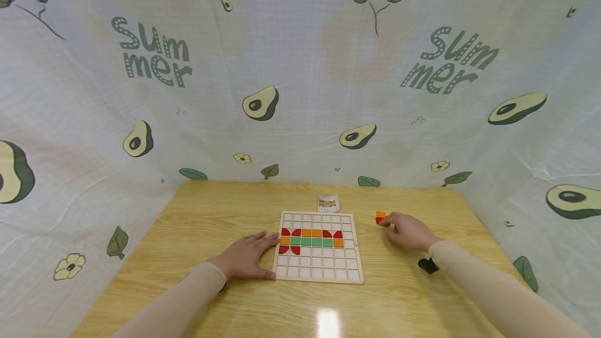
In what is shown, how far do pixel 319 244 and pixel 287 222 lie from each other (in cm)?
12.3

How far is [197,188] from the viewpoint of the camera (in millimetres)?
785

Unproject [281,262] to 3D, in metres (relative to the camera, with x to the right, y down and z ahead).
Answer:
(-0.046, 0.266, 0.551)

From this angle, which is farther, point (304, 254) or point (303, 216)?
point (303, 216)

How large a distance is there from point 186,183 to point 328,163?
1.772 ft

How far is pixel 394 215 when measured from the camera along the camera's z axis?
0.58 meters

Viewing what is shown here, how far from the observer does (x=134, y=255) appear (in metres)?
0.57

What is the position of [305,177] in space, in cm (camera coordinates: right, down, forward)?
(1.9, 3.3, 76.5)

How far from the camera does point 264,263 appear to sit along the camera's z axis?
0.55 metres

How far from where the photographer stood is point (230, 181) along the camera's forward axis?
2.637 ft

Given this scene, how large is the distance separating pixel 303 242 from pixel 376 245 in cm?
20.0

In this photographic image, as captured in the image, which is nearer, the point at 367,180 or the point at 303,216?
the point at 303,216

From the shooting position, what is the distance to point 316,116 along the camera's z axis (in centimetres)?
55.5

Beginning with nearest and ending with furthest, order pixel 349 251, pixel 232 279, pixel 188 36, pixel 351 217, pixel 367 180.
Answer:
pixel 188 36, pixel 232 279, pixel 349 251, pixel 351 217, pixel 367 180

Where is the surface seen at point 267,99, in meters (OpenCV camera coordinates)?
(-0.078, -0.187, 0.516)

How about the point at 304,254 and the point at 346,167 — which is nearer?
the point at 304,254

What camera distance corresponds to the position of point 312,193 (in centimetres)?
75.4

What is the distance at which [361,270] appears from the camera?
20.98 inches

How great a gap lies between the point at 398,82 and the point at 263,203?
0.54 meters

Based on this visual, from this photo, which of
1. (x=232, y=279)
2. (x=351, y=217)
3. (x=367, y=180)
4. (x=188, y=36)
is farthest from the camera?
(x=367, y=180)

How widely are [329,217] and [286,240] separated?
155 millimetres

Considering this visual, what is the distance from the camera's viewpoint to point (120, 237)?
531 millimetres

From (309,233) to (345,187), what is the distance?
9.88 inches
